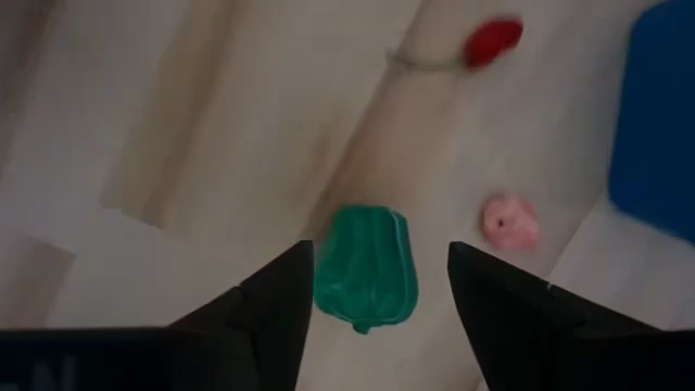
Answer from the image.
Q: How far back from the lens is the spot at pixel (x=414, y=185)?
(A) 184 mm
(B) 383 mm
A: A
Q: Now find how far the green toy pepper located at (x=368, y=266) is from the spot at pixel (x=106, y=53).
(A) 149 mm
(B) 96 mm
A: A
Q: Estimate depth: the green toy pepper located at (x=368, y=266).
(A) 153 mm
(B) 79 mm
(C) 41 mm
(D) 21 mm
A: A
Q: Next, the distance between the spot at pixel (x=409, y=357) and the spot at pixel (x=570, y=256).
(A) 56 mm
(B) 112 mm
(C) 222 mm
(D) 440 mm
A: B
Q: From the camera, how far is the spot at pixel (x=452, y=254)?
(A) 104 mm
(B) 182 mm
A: A
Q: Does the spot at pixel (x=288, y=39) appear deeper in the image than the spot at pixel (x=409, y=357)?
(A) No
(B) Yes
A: A
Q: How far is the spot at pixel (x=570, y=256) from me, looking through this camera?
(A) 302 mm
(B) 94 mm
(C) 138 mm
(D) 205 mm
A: D
